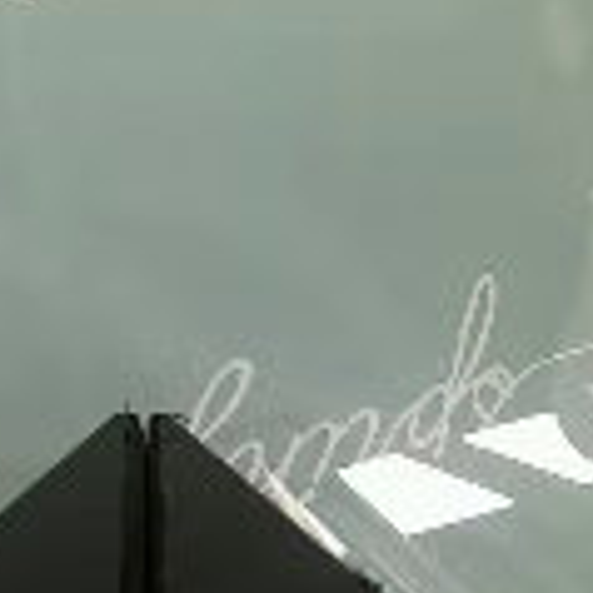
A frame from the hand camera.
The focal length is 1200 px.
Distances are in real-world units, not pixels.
Query: Any idea how far the point at x=62, y=97 is from the point at x=396, y=356?
Result: I get 4.1 in.
Query: Does the point at x=62, y=97 appear closer to the camera than the point at x=535, y=306 in this picture? Write 1 for yes and 0 for no.
Result: 1
Query: Which object, the point at x=396, y=356 or the point at x=142, y=62, has more distance to the camera?
Result: The point at x=396, y=356 is further away.
Query: Where along the depth axis is the point at x=246, y=436, counting from the camera?
Result: 11.1 in.
Query: Between the point at x=142, y=62 and the point at x=261, y=441, what's the distance?
Result: ~3.7 in
Query: I need to know if the point at x=261, y=441 is closer than 16 in to the camera. Write 1 for yes and 0 for no.
Result: 1
Query: Along the viewing direction, how far away is the point at x=336, y=97?
Result: The point at x=336, y=97 sits about 10.5 in away.
